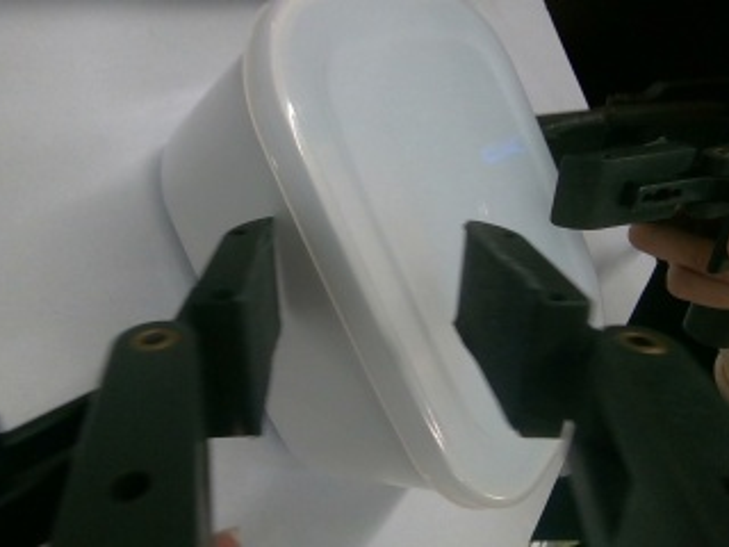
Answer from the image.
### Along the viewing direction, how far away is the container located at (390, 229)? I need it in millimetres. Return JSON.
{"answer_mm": 107}

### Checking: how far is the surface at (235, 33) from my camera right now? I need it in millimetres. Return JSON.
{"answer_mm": 172}

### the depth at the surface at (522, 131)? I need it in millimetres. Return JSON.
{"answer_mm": 166}

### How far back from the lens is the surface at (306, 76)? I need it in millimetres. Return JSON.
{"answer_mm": 99}

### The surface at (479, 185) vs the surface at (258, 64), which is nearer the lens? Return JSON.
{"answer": "surface at (258, 64)"}

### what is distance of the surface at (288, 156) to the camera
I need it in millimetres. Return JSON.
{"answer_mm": 95}

